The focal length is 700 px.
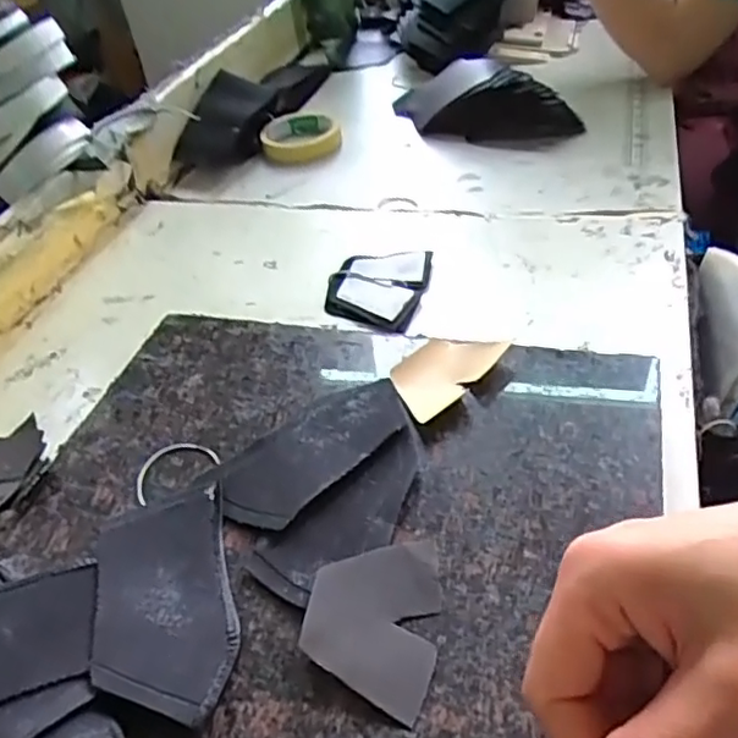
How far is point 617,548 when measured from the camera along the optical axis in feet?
0.734

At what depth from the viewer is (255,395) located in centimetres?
46.3

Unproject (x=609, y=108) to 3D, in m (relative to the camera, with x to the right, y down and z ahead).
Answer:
(0.267, -0.290, 0.779)

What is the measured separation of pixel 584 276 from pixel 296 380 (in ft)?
0.805

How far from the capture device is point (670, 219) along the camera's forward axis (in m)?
0.593

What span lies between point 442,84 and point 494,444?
58.2cm

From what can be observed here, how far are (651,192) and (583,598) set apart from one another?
51.8 centimetres

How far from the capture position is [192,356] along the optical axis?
50.1 centimetres

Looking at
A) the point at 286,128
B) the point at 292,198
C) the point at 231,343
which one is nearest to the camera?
the point at 231,343

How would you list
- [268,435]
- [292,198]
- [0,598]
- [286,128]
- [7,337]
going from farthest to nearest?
1. [286,128]
2. [292,198]
3. [7,337]
4. [268,435]
5. [0,598]

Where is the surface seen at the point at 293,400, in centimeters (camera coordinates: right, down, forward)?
(-4.9, 2.0, 45.6)

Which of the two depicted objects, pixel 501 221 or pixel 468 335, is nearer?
pixel 468 335

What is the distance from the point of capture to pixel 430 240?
2.016ft

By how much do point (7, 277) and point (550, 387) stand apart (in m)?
0.454

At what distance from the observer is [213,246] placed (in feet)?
2.147

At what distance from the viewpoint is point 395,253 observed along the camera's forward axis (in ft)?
1.977

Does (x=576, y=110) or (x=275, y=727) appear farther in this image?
(x=576, y=110)

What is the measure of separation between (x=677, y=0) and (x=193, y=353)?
639mm

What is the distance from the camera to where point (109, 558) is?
1.179 feet

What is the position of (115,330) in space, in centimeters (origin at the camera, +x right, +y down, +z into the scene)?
(-21.0, -3.2, 57.9)

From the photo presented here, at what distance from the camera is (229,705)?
31.3cm

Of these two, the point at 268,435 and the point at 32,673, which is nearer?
the point at 32,673

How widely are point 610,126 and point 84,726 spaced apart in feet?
2.369
